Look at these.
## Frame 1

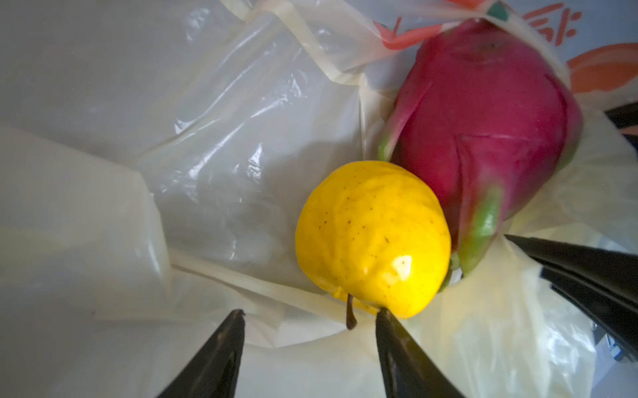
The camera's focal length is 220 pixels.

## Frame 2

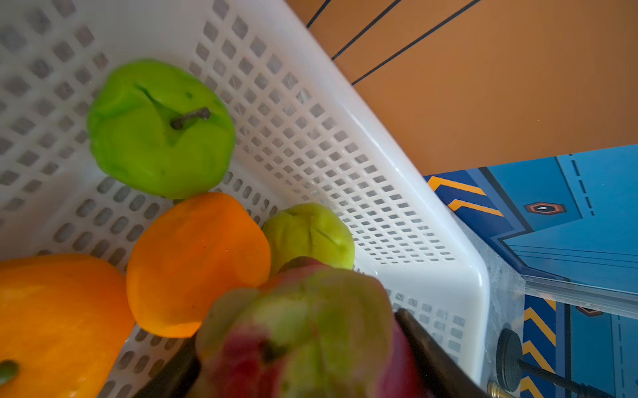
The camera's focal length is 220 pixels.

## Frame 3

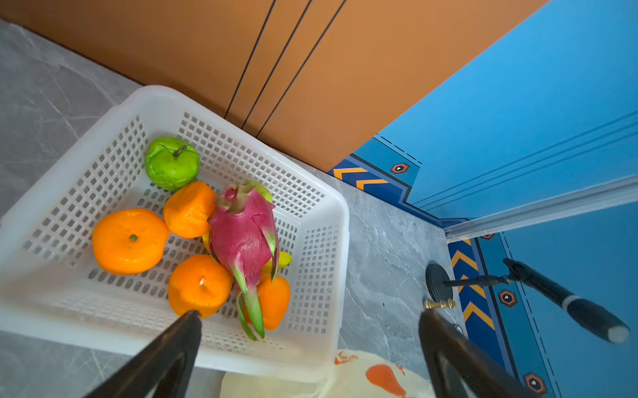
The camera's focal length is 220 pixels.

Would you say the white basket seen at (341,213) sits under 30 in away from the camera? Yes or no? yes
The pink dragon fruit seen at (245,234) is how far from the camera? 10.6 in
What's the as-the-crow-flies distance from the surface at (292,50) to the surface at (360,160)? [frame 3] 11.4 in
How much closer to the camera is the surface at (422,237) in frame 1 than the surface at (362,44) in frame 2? 4.5 in
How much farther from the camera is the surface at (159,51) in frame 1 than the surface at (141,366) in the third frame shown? 2.1 in
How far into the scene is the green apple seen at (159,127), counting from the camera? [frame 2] 4.1 in
